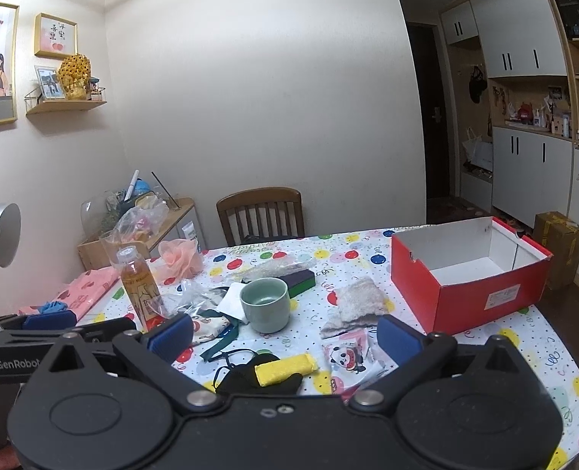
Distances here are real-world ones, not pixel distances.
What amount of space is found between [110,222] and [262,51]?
43.09 inches

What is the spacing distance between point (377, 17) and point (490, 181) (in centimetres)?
204.8

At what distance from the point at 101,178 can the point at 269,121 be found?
2.929 feet

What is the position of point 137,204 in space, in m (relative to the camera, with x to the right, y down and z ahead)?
(-0.683, -0.146, 1.149)

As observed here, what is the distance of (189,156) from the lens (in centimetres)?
141.3

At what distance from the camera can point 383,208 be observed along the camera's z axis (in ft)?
5.055

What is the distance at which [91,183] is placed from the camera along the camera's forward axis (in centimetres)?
106.9

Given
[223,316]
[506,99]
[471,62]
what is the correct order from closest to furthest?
[223,316]
[506,99]
[471,62]

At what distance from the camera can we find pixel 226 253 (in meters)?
0.861

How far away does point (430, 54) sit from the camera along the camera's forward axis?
2.485 m

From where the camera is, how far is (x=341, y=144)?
1.408 m

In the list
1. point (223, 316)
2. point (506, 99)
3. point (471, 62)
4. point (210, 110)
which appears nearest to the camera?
point (223, 316)

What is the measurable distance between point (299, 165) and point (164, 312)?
1.102 meters

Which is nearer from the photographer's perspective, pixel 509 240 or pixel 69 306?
pixel 509 240

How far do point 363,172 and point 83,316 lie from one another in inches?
55.56

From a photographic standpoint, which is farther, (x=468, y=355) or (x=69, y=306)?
(x=69, y=306)

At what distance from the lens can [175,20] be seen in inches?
43.95

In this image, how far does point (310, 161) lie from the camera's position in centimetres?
144.2

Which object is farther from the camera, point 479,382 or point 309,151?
point 309,151

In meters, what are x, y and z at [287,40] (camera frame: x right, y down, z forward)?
(-0.008, -0.992, 1.193)

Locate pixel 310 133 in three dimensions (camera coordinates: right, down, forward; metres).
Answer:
(0.110, -0.519, 1.385)

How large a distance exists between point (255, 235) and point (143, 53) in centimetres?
124.7

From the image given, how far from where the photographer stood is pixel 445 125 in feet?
9.180
